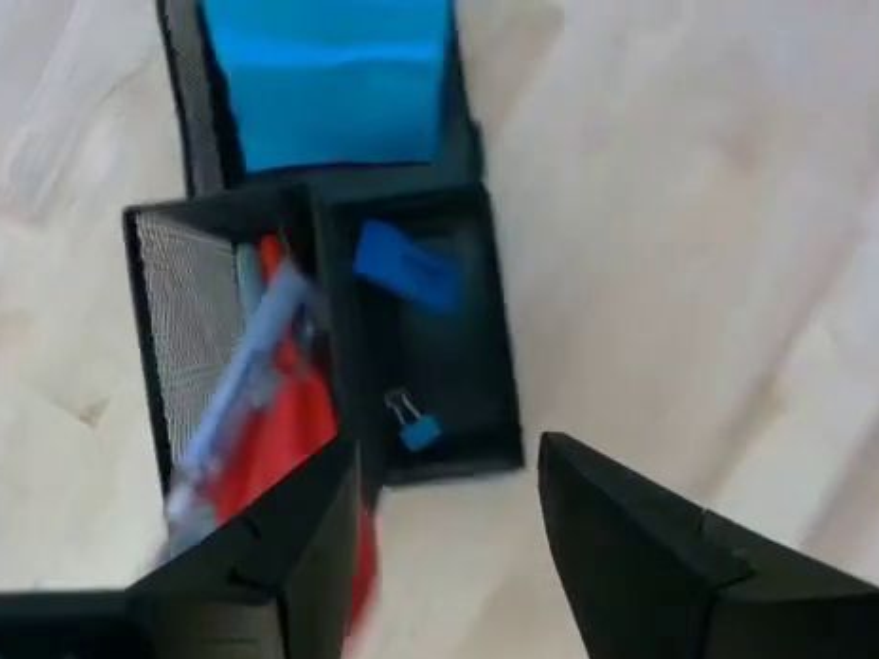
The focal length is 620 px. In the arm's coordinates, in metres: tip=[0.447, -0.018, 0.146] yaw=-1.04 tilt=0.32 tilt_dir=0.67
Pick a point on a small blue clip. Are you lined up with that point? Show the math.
Small blue clip: at (413, 421)
Spot straight below the gripper: (430, 382)
Gap right in the picture ~ -0.007 m
Gap up in the picture ~ -0.016 m
Picture right, in the arm's axes = (cos(yaw), sin(yaw)) = (cos(-1.04), sin(-1.04)) = (0.506, -0.862)
Picture up, in the arm's axes = (-sin(yaw), cos(yaw)) = (0.862, 0.506)
Move = gap right * picture right + gap up * picture up = -0.007 * (0.506, -0.862) + (-0.016) * (0.862, 0.506) = (-0.017, -0.002) m
New position = tip + move = (0.447, -0.018) + (-0.017, -0.002) = (0.430, -0.020) m
Length of the move = sqrt((-0.017)**2 + (-0.002)**2) = 0.017 m
Lined up (within 0.02 m)? 0.017 < 0.02, so yes
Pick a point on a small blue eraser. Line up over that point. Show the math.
Small blue eraser: at (406, 266)
Spot straight below the gripper: (430, 382)
Gap right in the picture ~ -0.009 m
Gap up in the picture ~ 0.047 m
Picture right, in the arm's axes = (cos(yaw), sin(yaw)) = (cos(-1.04), sin(-1.04)) = (0.506, -0.862)
Picture up, in the arm's axes = (-sin(yaw), cos(yaw)) = (0.862, 0.506)
Move = gap right * picture right + gap up * picture up = -0.009 * (0.506, -0.862) + 0.047 * (0.862, 0.506) = (0.036, 0.032) m
New position = tip + move = (0.447, -0.018) + (0.036, 0.032) = (0.483, 0.014) m
Length of the move = sqrt(0.036**2 + 0.032**2) = 0.048 m
Lined up before the move (within 0.02 m)? 0.048 >= 0.02, so no
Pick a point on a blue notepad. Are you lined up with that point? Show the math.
Blue notepad: at (326, 76)
Spot straight below the gripper: (430, 382)
Gap right in the picture ~ -0.034 m
Gap up in the picture ~ 0.107 m
Picture right, in the arm's axes = (cos(yaw), sin(yaw)) = (cos(-1.04), sin(-1.04)) = (0.506, -0.862)
Picture up, in the arm's axes = (-sin(yaw), cos(yaw)) = (0.862, 0.506)
Move = gap right * picture right + gap up * picture up = -0.034 * (0.506, -0.862) + 0.107 * (0.862, 0.506) = (0.075, 0.083) m
New position = tip + move = (0.447, -0.018) + (0.075, 0.083) = (0.522, 0.065) m
Length of the move = sqrt(0.075**2 + 0.083**2) = 0.112 m
Lined up (within 0.02 m)? 0.112 >= 0.02, so no
